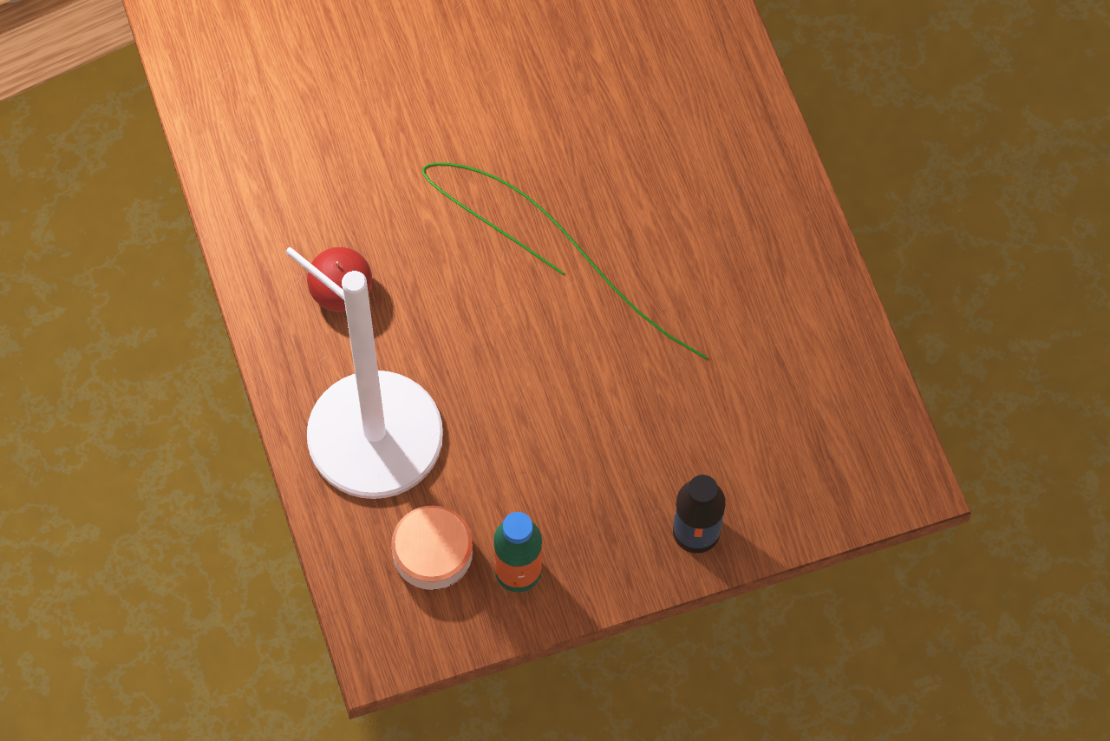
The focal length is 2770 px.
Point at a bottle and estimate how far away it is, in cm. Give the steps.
Position in the image: (518, 553)
Edge pixels: (494, 552), (541, 552)
Apparent span = 541 − 494 = 47 px
Real span ≈ 4.8 cm
Depth = focal length × real span / apparent span = 2770 × 4.8 / 47 = 282.9 cm
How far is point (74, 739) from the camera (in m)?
3.548
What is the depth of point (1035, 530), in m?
3.672
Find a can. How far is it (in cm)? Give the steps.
Position in the image: (432, 547)
Edge pixels: (431, 506), (431, 589)
Apparent span = 589 − 506 = 83 px
Real span ≈ 8.9 cm
Depth = focal length × real span / apparent span = 2770 × 8.9 / 83 = 297.0 cm
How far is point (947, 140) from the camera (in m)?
3.908
